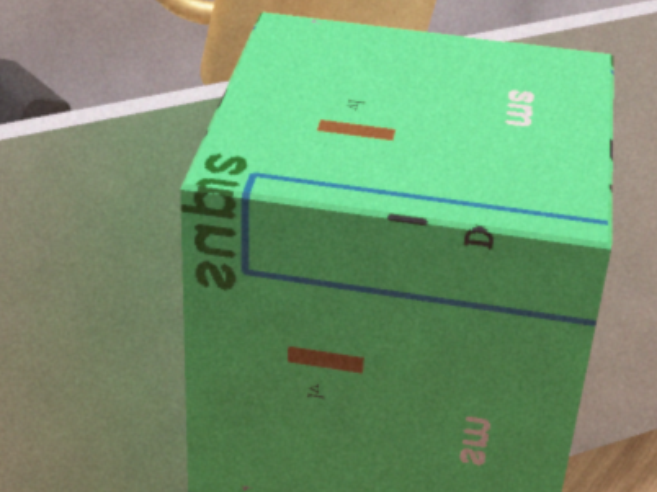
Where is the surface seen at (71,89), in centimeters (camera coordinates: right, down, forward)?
(-11.4, -6.9, 60.2)

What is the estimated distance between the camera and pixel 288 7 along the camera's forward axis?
1.585 ft

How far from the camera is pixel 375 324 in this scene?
10.10 inches

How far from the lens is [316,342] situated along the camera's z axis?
26.2 centimetres

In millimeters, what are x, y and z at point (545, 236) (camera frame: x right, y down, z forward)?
(37, -2, 238)

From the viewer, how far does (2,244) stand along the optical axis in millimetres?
320

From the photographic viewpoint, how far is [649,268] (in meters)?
0.426

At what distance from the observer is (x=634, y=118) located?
0.384m

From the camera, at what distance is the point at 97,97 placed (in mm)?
610

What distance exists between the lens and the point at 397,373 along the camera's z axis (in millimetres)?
263

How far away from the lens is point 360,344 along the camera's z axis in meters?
0.260
